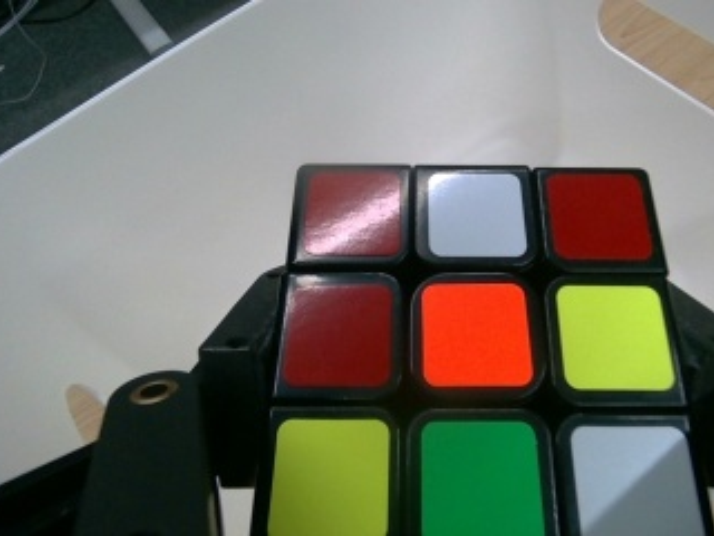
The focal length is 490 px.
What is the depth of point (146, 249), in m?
0.191
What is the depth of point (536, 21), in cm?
23.4
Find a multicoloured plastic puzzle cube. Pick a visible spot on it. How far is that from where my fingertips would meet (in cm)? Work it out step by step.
Where the fingertips would meet: at (447, 300), depth ≈ 11.4 cm
Multicoloured plastic puzzle cube: at (476, 358), depth ≈ 6.9 cm
Ahead = object depth − fingertip depth = 6.9 − 11.4 = -4.5 cm
Right of the fingertips ≈ 0.0 cm
Down from the fingertips ≈ 0.5 cm
Total distance = √(ahead² + right² + down²) = √((-4.5)² + 0.0² + 0.5²) = 4.5 cm
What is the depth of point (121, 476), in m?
0.054
